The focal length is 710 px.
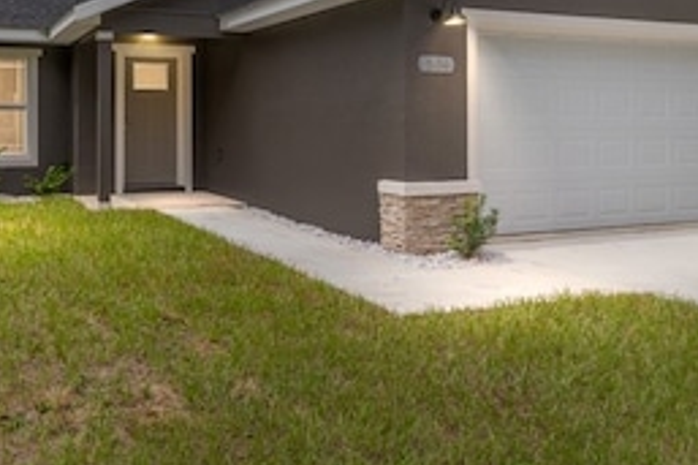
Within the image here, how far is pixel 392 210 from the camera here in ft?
22.8

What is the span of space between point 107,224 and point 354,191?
8.45 ft

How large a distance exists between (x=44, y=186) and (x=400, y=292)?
235 inches

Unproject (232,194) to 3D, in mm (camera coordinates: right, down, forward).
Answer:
(-1643, -530, 9756)

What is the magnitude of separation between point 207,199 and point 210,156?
0.85 meters

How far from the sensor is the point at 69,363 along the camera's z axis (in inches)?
147

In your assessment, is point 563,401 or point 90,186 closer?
point 563,401

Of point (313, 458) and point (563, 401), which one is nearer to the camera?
point (313, 458)

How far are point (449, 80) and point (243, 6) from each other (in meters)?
3.06

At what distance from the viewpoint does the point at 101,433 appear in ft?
10.3

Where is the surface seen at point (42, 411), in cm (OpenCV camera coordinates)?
(-145, 85, 327)

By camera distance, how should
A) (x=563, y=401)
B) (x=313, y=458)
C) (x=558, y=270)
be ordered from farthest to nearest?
(x=558, y=270), (x=563, y=401), (x=313, y=458)

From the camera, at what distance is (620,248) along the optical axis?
7750mm

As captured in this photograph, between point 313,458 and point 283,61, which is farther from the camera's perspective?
point 283,61

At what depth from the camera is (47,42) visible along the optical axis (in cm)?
906

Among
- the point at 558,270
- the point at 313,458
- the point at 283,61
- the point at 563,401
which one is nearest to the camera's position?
the point at 313,458

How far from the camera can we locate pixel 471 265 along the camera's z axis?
6691mm

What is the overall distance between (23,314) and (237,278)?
1680 mm

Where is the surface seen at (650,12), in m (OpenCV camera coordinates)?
(3.01, -2.36, 8.15)

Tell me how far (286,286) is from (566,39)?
14.2 ft

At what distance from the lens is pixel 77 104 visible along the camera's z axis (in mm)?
9210

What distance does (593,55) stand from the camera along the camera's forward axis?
806 centimetres

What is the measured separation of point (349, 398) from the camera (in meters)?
3.68
